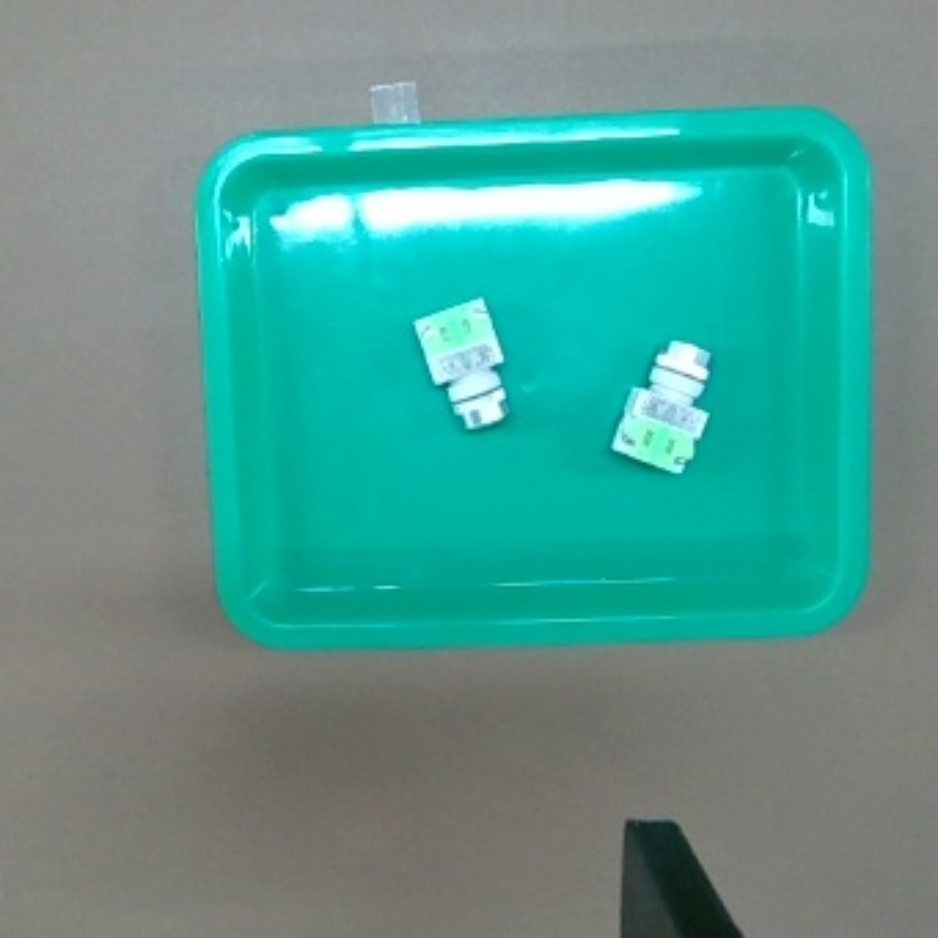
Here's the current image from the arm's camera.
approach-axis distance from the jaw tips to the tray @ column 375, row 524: 42 cm.
